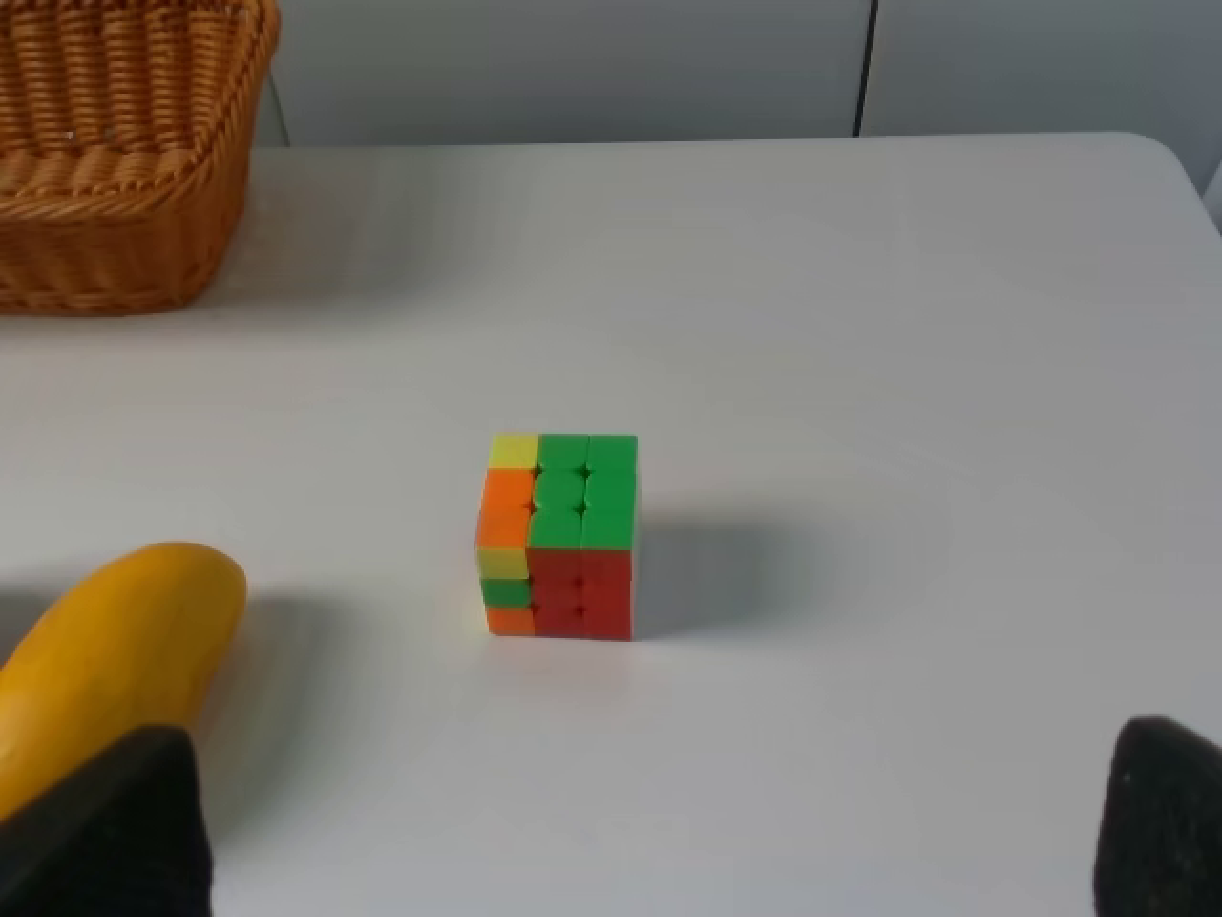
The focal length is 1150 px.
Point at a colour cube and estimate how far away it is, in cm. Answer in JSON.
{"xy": [558, 553], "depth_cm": 39.2}
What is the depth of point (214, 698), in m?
0.428
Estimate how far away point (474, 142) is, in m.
0.718
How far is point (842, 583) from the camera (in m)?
0.451
